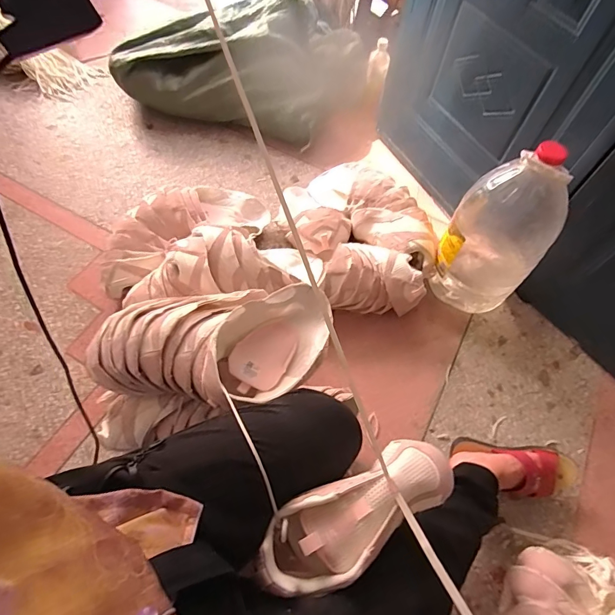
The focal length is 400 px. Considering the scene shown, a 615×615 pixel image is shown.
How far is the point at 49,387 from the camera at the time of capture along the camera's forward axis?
83.7 cm

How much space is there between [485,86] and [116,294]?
36.34 inches

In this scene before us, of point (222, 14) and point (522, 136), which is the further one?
point (222, 14)

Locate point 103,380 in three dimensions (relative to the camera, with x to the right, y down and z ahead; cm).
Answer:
(-33.9, 12.1, 66.3)

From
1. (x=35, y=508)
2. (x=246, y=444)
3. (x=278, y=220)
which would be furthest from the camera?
(x=278, y=220)

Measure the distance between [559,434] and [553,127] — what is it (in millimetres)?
633

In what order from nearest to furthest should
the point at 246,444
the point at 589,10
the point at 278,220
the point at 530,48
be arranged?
1. the point at 246,444
2. the point at 589,10
3. the point at 530,48
4. the point at 278,220

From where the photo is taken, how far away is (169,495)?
357mm

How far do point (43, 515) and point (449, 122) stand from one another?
1.112 meters

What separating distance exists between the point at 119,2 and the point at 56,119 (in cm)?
67.6

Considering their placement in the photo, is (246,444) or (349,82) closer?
(246,444)

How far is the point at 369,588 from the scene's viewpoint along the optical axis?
1.390 feet

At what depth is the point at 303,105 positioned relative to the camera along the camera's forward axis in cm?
118.1

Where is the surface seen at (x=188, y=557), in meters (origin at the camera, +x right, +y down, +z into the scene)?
(-0.094, 0.197, 0.313)

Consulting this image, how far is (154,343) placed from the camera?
595 mm

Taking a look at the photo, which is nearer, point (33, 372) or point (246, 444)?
point (246, 444)

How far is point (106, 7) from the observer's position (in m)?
1.514

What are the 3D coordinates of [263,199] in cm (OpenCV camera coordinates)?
(-12.5, -31.1, 114.6)

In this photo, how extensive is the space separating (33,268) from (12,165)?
0.374 m

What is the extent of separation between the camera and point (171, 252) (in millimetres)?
804

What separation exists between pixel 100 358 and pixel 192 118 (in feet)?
2.978

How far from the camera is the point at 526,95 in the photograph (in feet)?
2.643

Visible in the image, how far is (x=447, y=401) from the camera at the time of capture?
0.889 metres
